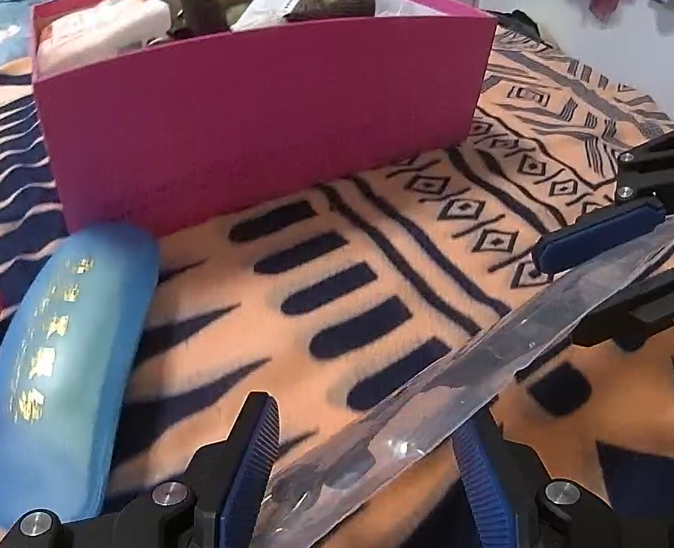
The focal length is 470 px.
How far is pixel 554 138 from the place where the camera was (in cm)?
38.0

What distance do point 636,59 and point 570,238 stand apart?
158.9cm

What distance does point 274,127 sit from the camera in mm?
245

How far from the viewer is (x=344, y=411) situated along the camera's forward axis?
0.592 feet

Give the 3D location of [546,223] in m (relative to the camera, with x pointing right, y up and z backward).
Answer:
(0.136, 0.034, -0.282)

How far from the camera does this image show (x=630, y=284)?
144 millimetres

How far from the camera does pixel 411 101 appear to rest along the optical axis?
0.289 m

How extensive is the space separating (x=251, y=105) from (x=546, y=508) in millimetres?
219

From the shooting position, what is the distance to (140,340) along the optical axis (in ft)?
0.648

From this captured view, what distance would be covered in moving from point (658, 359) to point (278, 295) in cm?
20.1

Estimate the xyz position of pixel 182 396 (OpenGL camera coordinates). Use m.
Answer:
(-0.063, -0.049, -0.180)

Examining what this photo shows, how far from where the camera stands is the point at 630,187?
16.5cm

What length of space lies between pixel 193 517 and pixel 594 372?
0.639 feet

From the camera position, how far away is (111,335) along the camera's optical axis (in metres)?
0.166

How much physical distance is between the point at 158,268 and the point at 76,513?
4.61 inches

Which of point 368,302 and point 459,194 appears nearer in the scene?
point 368,302

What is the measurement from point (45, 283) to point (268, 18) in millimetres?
280

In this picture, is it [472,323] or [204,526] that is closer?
[204,526]

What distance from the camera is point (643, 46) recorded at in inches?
47.02

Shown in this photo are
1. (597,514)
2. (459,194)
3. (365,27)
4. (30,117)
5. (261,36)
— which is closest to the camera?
(597,514)

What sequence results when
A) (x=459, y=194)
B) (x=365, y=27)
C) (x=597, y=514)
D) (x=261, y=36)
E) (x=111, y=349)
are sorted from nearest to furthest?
(x=597, y=514), (x=111, y=349), (x=261, y=36), (x=365, y=27), (x=459, y=194)

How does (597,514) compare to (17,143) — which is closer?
(597,514)

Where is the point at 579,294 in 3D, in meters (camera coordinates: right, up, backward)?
(0.084, -0.007, -0.148)
